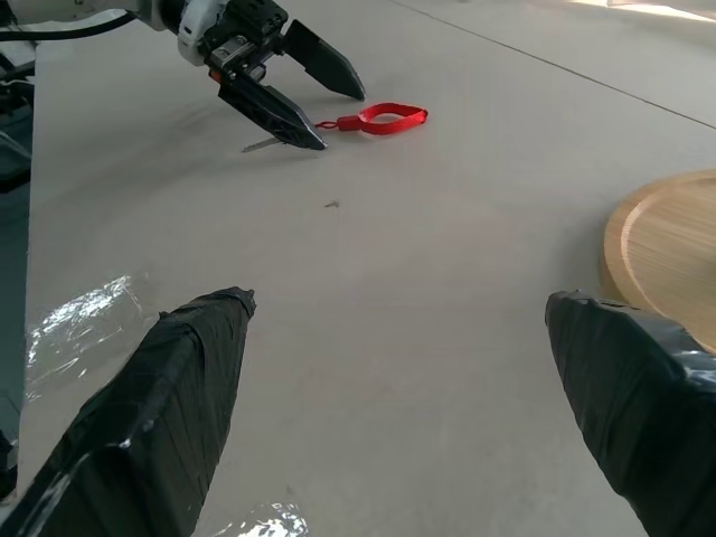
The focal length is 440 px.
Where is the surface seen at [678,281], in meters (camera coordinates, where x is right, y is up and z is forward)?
(0.141, -0.006, 0.188)

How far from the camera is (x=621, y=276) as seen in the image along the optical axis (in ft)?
0.605

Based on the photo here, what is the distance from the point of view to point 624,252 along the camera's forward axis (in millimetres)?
195

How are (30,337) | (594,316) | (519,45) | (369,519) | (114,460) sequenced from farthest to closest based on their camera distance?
1. (519,45)
2. (30,337)
3. (369,519)
4. (594,316)
5. (114,460)

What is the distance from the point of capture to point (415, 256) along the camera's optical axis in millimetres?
225

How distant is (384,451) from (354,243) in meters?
0.112

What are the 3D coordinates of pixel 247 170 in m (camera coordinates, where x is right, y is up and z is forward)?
(-0.069, 0.065, 0.293)

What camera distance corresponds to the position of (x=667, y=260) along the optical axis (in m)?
0.196

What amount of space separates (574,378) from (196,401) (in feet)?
0.230

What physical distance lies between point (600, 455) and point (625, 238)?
15.7 cm

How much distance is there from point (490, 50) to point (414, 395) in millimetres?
321

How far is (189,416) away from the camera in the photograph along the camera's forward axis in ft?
0.220

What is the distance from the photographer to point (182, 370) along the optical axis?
6.5 centimetres

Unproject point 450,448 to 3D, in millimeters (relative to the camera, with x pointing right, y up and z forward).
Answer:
(35, -64, 156)

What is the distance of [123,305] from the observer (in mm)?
236

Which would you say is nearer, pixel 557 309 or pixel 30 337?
pixel 557 309

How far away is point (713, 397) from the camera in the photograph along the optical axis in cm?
5.6

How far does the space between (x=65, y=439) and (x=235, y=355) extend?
0.035 m

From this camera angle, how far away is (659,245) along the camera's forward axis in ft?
0.660

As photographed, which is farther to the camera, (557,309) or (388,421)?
(388,421)

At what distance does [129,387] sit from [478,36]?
431mm

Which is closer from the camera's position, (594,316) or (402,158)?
(594,316)

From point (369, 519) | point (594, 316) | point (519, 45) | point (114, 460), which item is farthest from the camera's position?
point (519, 45)
